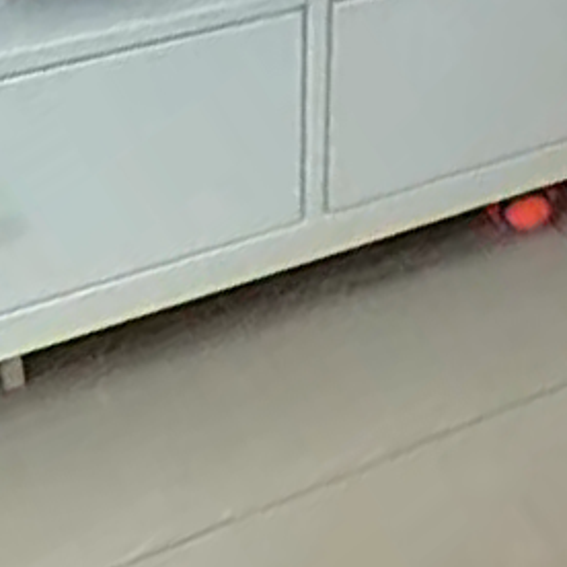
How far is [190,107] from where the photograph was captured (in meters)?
1.013

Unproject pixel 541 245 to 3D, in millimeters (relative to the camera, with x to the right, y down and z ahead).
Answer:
(252, -37, 1317)

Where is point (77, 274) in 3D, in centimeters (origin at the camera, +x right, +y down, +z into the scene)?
(-16.0, -0.8, 106.2)

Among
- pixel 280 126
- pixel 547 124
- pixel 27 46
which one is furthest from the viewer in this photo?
pixel 547 124

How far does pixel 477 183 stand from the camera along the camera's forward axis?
119.6cm

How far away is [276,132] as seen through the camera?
1.064m

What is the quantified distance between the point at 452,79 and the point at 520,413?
0.963 ft

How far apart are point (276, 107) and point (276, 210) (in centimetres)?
9.7

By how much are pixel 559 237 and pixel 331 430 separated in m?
0.320

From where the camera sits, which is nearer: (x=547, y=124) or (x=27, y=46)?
(x=27, y=46)

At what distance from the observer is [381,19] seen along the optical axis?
1.040 metres

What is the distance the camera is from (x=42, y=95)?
96.0cm

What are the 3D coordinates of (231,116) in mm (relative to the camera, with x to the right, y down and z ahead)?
(-40, -128, 1035)

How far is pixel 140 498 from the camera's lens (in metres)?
1.123

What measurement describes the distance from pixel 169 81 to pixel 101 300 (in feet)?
0.649

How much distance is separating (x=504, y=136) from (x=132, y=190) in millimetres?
340

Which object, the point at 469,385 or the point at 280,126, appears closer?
the point at 280,126

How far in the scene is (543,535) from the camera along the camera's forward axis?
1.077 m

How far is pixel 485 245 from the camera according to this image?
1.321 metres

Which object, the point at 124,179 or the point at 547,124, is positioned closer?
the point at 124,179

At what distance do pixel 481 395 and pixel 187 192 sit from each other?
0.325 metres

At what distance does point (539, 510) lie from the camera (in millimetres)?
1097

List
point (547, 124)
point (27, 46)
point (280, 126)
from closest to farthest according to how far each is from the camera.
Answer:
point (27, 46) → point (280, 126) → point (547, 124)
